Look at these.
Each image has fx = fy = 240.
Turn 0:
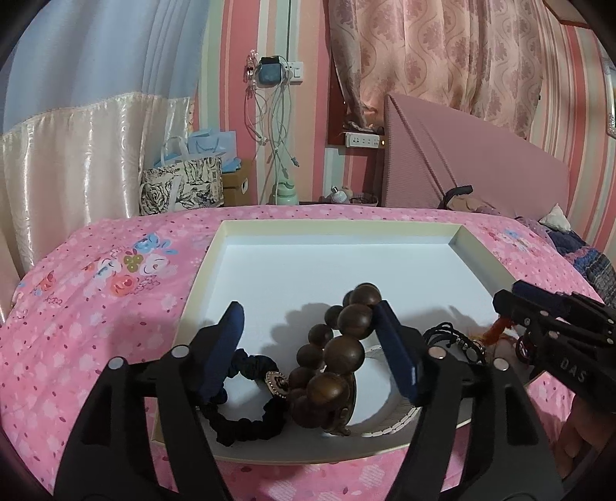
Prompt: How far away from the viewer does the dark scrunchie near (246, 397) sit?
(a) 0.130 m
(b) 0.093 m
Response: a

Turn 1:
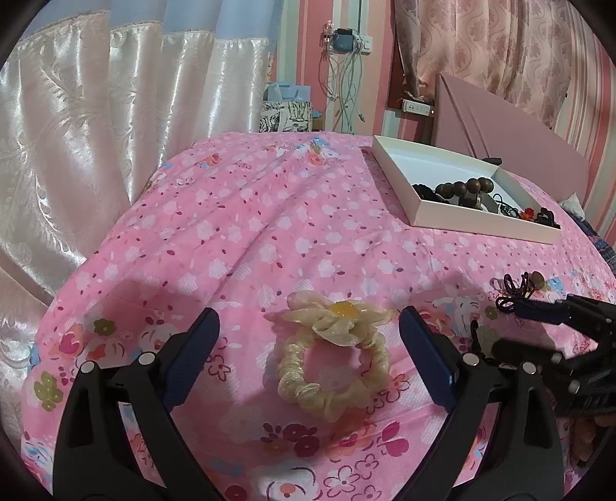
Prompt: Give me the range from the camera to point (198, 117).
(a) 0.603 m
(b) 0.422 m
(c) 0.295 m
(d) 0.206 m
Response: b

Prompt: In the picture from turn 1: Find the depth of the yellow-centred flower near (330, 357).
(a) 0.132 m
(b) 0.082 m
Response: a

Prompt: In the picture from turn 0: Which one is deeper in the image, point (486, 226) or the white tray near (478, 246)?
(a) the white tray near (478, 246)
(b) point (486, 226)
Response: b

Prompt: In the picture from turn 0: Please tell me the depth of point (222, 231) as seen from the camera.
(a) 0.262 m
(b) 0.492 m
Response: a

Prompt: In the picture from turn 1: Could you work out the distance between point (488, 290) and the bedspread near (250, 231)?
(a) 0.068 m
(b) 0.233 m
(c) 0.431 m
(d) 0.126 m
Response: b

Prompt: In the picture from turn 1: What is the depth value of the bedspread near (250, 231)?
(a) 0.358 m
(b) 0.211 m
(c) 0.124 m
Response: b

